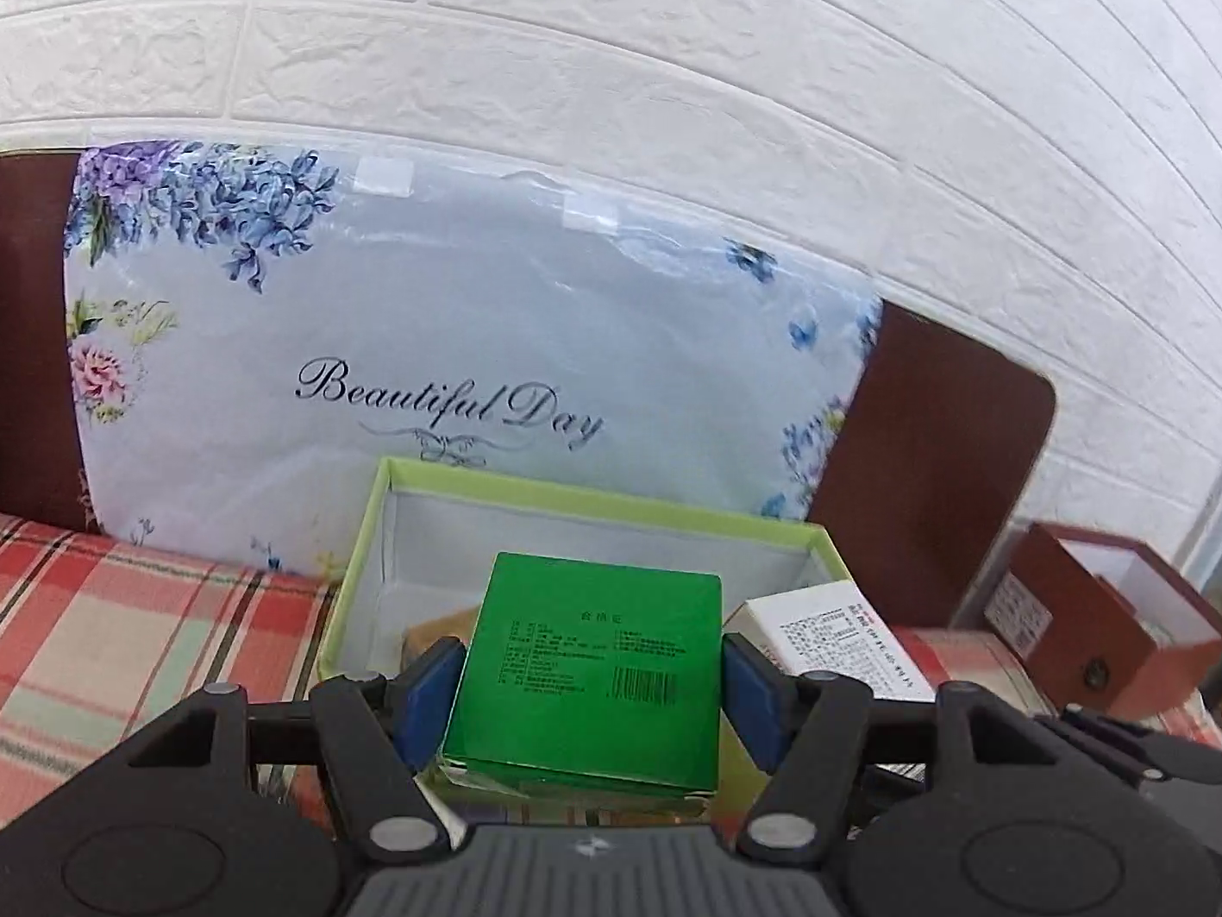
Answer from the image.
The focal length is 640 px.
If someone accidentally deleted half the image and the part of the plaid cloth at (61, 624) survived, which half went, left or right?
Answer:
right
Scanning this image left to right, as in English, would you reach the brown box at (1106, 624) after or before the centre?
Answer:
after
